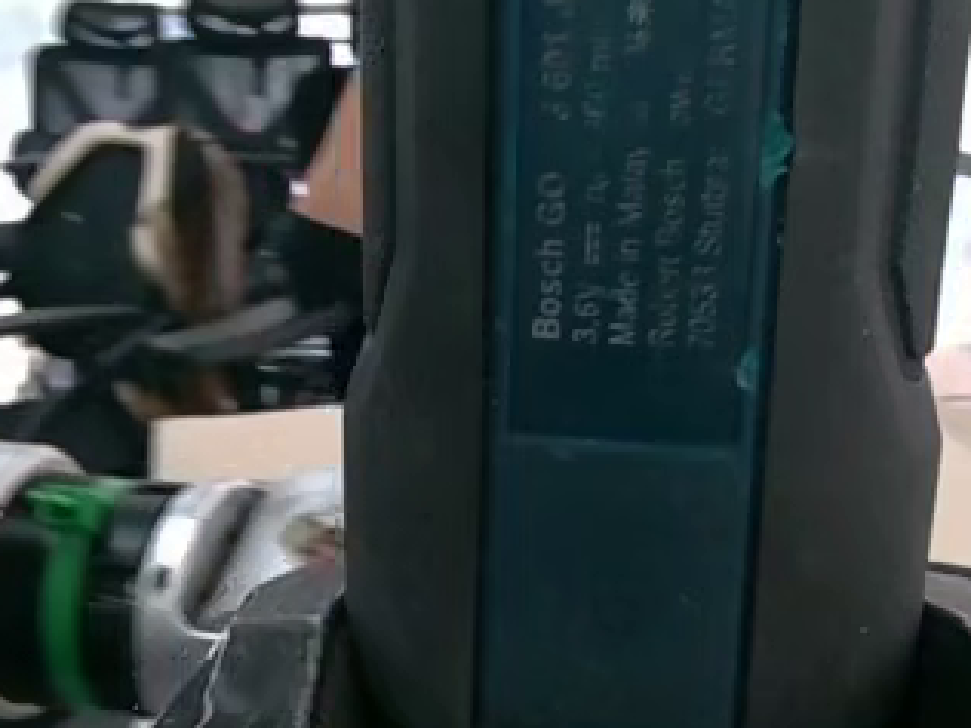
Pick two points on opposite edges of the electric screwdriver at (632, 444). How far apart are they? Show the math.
Real span: about 3.5 cm
Opposite edges: (347, 438), (934, 451)
Apparent span = sqrt((934 - 347)^2 + (451 - 438)^2) = 587 px
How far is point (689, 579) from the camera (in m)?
0.067
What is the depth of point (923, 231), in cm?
6.6
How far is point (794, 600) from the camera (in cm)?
6.8
